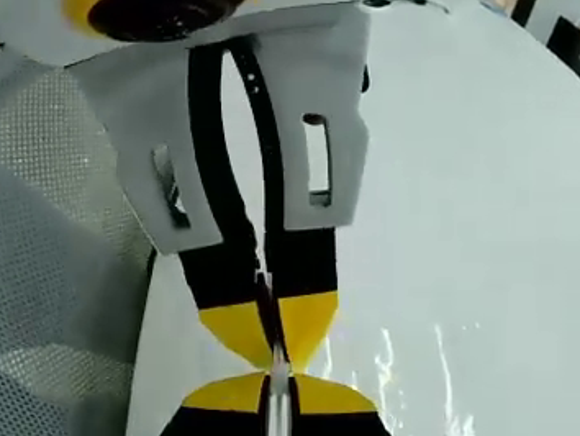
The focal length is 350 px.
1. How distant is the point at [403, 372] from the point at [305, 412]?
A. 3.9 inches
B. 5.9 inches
B.
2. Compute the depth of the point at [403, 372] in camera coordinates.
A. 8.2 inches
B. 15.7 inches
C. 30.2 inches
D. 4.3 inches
A.
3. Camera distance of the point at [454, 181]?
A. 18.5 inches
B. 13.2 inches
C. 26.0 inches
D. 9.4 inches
B.
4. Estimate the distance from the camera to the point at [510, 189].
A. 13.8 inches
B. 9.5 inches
A.
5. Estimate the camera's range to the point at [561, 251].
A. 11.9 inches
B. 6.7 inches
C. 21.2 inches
A.
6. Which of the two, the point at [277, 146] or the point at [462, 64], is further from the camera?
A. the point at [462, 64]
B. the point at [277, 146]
A.
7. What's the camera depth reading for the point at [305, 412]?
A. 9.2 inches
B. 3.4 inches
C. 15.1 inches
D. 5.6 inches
B.
